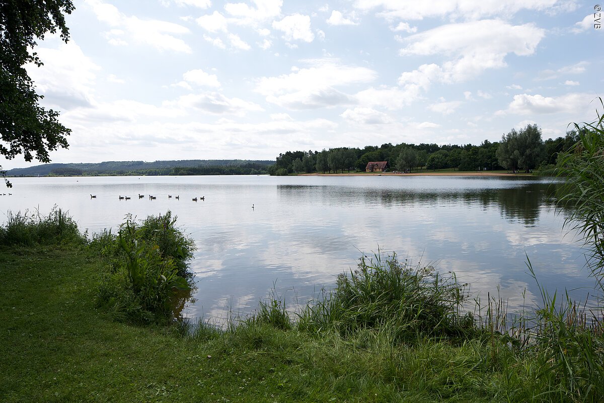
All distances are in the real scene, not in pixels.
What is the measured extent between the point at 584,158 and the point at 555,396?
161 inches

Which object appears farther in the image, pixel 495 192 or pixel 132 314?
pixel 495 192

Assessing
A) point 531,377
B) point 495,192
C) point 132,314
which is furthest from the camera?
point 495,192

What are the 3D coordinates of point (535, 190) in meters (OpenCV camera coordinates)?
(29.45, -1.36, 46.16)

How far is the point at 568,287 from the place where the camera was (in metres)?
11.6

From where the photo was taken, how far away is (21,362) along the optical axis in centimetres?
545

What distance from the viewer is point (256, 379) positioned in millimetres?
5371

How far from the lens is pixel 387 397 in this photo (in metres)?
4.84

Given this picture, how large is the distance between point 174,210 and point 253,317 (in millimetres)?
30169

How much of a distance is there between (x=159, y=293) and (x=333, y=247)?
10.2m

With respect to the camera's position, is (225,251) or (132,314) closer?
(132,314)

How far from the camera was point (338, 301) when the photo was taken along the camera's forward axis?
8602mm

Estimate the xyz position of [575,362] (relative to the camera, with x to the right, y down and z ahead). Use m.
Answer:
(3.48, 2.05, 4.66)

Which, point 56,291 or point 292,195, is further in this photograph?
point 292,195

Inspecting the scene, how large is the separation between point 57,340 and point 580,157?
30.4 ft

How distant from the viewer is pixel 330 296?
973cm

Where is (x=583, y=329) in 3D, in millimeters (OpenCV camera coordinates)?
(4523, 2053, 5895)

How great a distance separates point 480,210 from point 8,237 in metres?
30.6

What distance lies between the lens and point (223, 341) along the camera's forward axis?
6.60 metres

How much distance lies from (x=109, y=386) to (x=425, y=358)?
465cm

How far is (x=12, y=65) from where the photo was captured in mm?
11680

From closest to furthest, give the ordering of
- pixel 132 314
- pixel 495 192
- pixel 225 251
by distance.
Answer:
pixel 132 314 < pixel 225 251 < pixel 495 192

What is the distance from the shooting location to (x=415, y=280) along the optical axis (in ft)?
27.7
